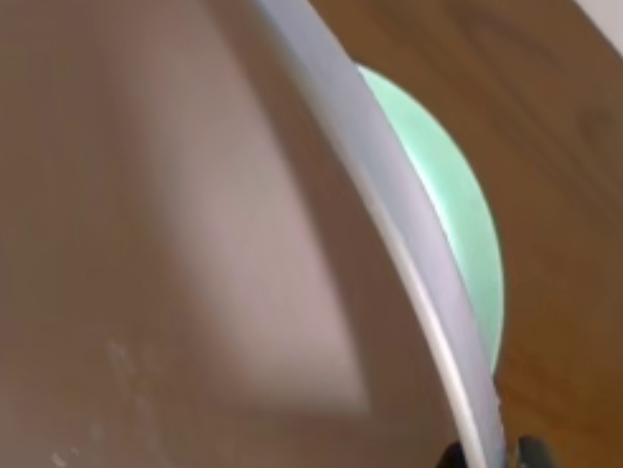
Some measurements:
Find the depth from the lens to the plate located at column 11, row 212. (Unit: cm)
14
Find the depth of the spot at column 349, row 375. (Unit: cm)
11
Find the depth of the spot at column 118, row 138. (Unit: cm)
12
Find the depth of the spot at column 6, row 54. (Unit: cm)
13
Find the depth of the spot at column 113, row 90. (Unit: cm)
12
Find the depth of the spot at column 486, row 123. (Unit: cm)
49
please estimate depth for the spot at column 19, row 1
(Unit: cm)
12
